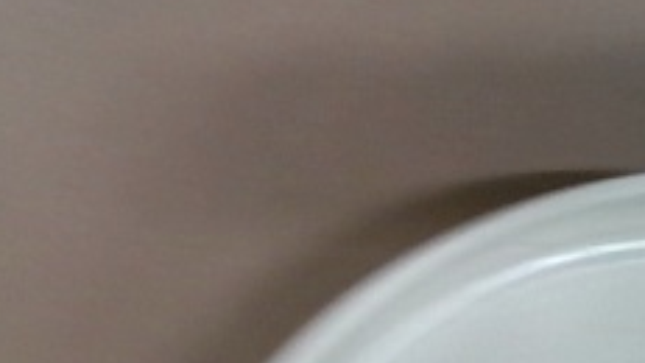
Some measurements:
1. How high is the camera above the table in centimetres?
20.2 cm
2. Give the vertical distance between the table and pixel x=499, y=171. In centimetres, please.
0.0 cm
